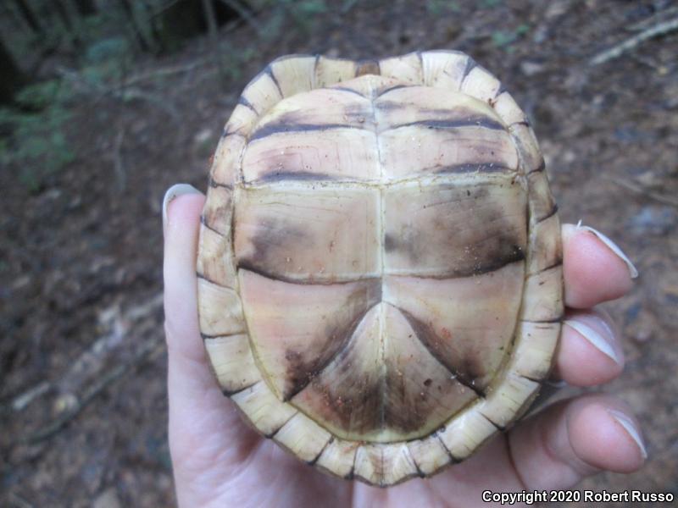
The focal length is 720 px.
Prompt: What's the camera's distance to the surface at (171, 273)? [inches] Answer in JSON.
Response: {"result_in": 7.4}

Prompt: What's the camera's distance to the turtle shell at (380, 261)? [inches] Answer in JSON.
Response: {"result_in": 6.5}

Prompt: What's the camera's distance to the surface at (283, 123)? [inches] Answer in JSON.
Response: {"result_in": 7.0}

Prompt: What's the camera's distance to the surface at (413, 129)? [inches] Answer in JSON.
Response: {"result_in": 6.7}

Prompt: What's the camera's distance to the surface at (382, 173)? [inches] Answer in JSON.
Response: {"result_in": 6.5}

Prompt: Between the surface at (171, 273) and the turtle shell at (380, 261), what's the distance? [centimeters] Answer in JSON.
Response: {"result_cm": 5.8}

